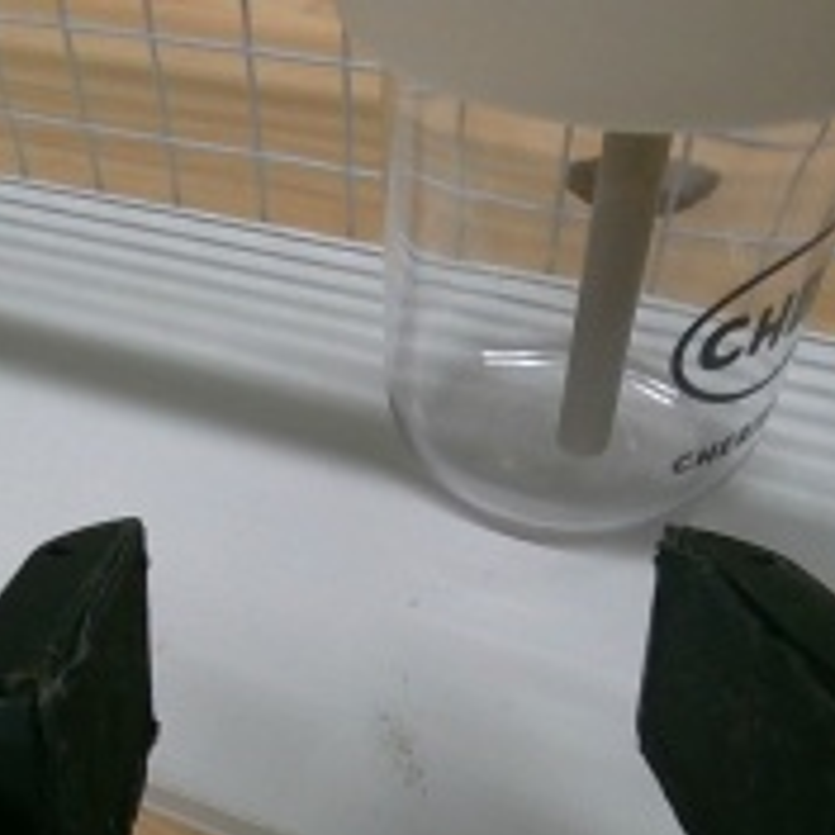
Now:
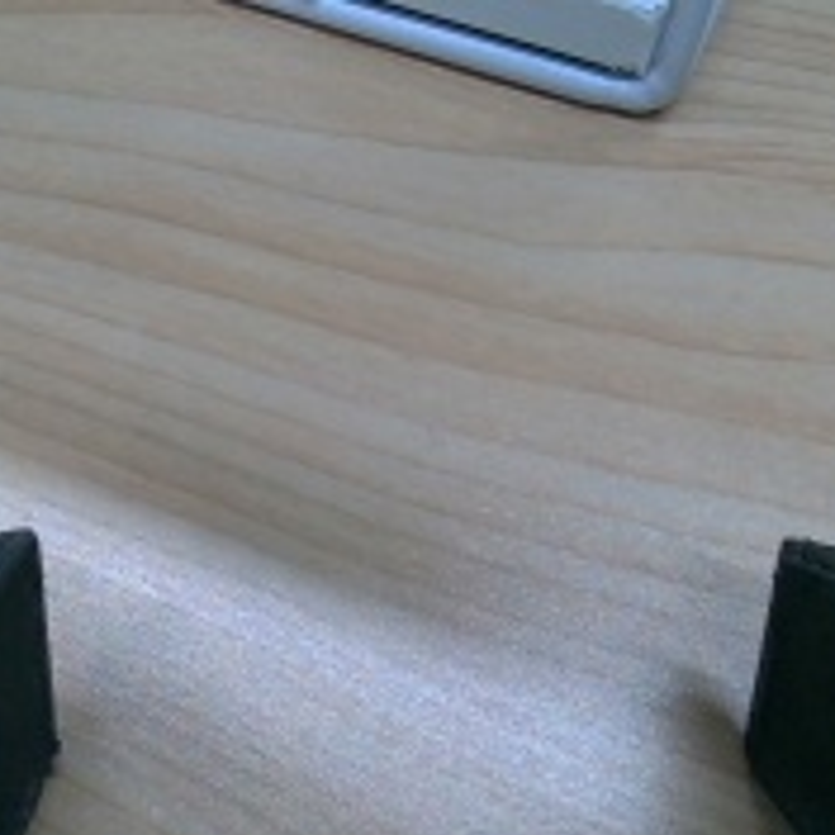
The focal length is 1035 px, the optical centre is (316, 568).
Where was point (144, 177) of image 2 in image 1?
out of view
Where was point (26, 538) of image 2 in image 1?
on the gripper
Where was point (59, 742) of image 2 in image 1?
on the gripper
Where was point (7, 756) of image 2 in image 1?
on the gripper
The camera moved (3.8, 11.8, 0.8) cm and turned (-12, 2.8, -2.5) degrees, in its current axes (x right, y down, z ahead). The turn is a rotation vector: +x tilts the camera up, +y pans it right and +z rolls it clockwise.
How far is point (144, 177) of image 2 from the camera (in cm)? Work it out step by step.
Match in image 1: out of view, so can't triangulate
Estimated depth ≈ 14.4 cm
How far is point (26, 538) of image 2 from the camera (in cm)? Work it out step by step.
Match in image 1: it moves with the camera, so can't triangulate
Estimated depth ≈ 8.7 cm
